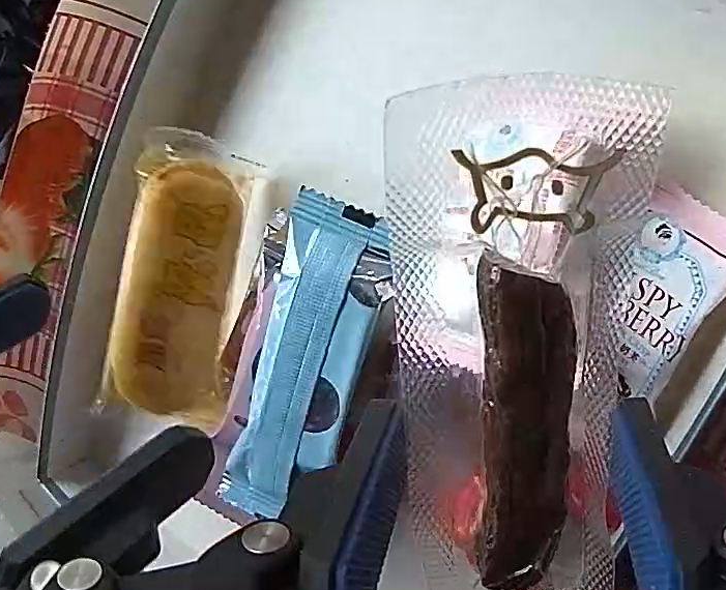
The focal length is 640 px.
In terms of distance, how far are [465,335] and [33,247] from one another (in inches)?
8.13

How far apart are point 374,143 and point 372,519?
0.443 ft

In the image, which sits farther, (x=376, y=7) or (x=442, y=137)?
(x=376, y=7)

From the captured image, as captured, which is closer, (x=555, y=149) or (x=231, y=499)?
(x=555, y=149)

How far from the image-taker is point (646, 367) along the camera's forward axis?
15.2cm

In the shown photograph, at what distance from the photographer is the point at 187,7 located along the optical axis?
20.4 cm

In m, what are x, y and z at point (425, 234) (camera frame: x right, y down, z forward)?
(0.016, -0.016, 0.164)

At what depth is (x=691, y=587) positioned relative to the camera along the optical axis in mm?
67

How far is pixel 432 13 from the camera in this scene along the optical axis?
7.38 inches

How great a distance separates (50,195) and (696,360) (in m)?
0.256

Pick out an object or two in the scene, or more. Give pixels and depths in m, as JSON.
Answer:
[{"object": "dark meat strip", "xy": [525, 332], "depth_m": 0.145}, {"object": "pink strawberry packet", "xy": [686, 312], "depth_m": 0.147}]

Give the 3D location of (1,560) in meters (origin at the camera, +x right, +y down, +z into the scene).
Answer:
(-0.069, 0.048, 0.096)

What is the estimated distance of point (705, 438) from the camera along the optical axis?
16.7cm

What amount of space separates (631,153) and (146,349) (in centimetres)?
16.3

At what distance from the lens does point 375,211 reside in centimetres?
20.3

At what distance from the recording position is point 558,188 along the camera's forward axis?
0.495ft

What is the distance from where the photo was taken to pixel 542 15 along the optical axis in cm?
17.2
